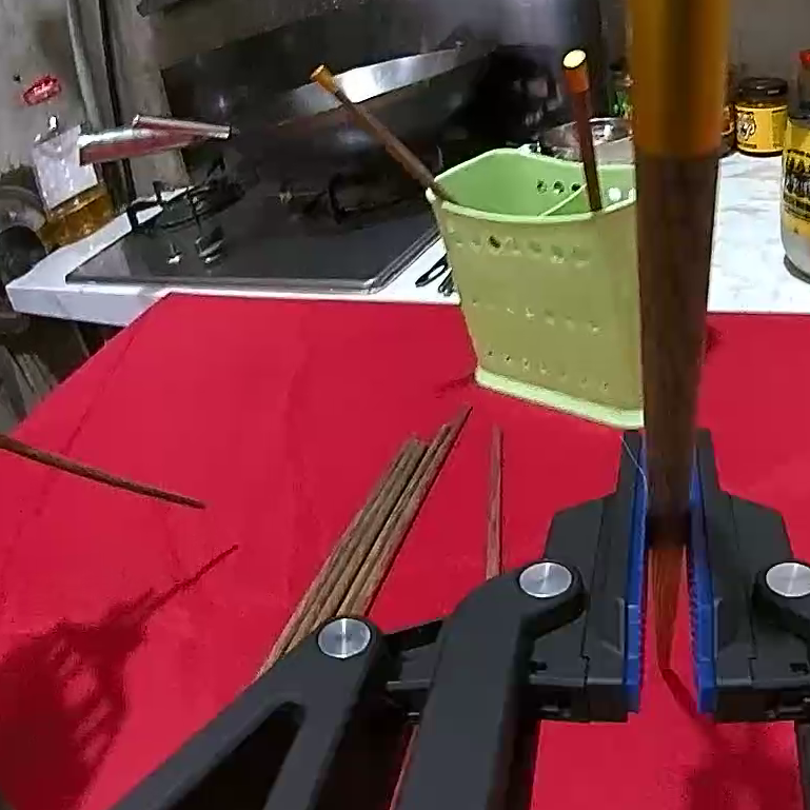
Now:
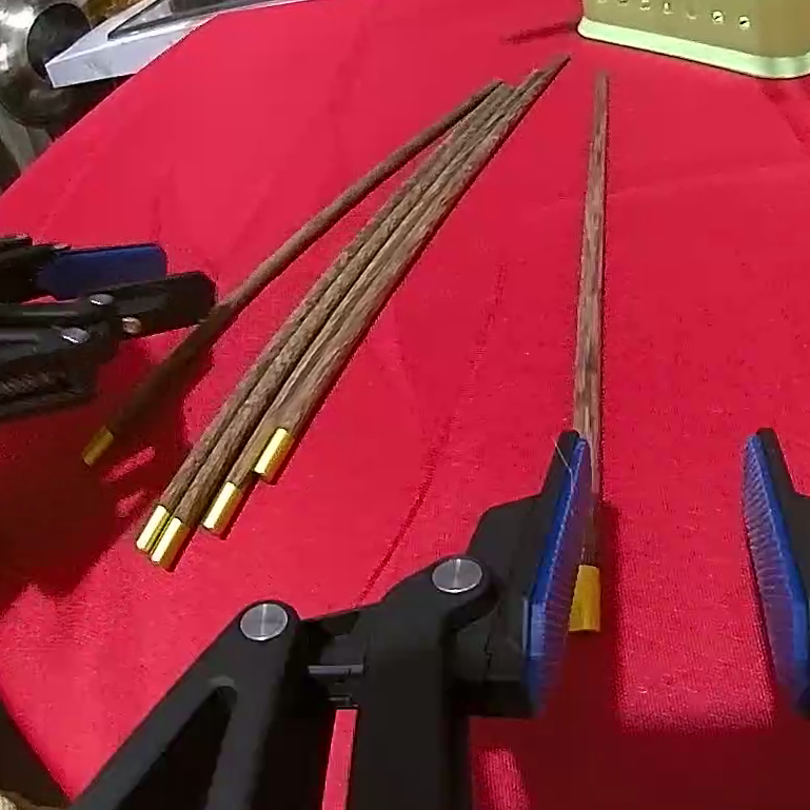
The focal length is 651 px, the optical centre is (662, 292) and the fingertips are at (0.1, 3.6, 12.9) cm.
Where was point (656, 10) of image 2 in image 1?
[535, 369]
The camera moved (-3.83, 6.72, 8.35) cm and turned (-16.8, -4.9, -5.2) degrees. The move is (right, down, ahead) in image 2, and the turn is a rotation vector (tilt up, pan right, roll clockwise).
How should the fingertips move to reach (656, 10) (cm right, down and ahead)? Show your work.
Match in image 1: (535, 369)
Lens distortion: too large to triangulate
Estimated depth: about 30.2 cm
Right of the camera: about -0.3 cm
Down from the camera: about -14.0 cm
Offset = (right, down, depth) - fingertips = (-0.3, -14.0, 30.2) - (0.1, 3.6, 12.9) = (-0.4, -17.6, 17.3) cm
Between the fingers? no
